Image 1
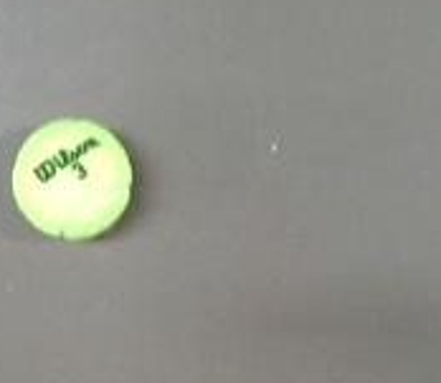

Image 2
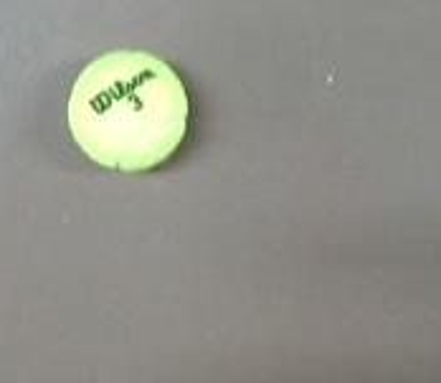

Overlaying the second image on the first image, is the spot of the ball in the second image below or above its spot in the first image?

above

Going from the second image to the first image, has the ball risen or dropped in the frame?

dropped

